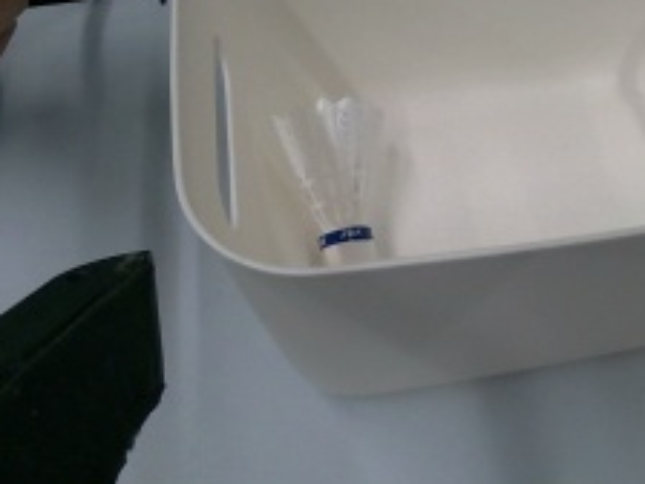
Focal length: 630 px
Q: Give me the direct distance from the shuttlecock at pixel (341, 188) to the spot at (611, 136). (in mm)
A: Best guess: 161 millimetres.
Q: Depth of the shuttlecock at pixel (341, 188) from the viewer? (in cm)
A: That's 29.3 centimetres.
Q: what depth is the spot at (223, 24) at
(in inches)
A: About 10.1 inches.
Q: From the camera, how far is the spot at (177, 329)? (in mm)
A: That's 312 millimetres.
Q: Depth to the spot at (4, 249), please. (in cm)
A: The camera is 34.4 centimetres from the spot at (4, 249).
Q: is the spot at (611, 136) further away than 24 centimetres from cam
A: Yes
